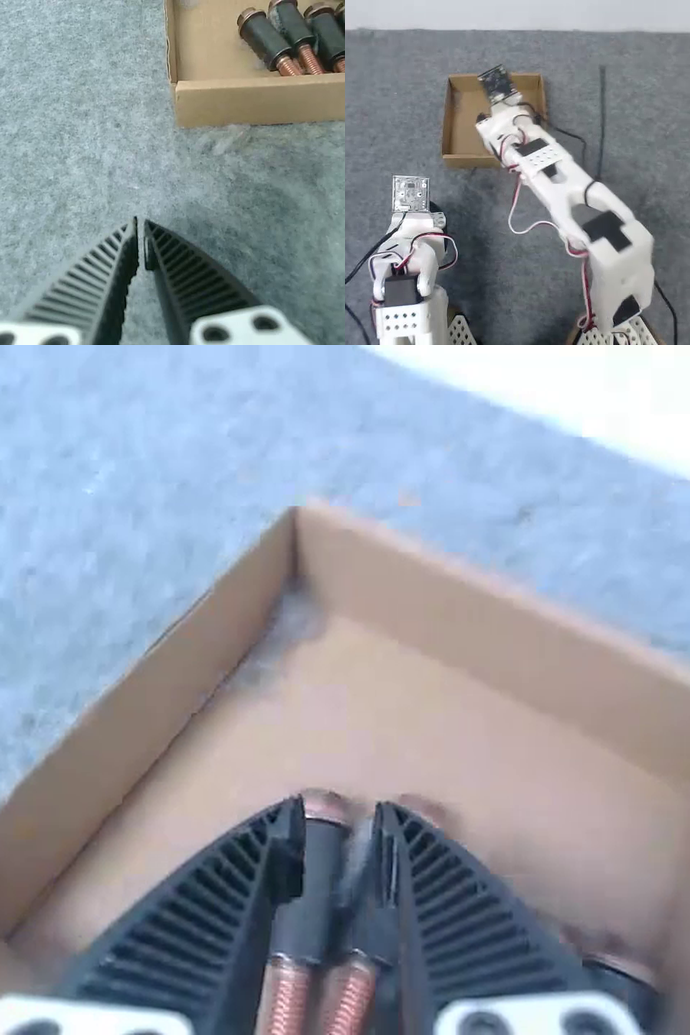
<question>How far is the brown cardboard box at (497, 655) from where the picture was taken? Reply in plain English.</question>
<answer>193 mm from the camera.</answer>
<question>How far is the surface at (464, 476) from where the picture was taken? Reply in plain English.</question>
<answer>263 mm from the camera.</answer>
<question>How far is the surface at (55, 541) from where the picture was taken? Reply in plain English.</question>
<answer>242 mm from the camera.</answer>
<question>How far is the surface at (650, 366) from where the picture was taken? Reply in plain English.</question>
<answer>247 mm from the camera.</answer>
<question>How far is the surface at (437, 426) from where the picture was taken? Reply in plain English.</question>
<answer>279 mm from the camera.</answer>
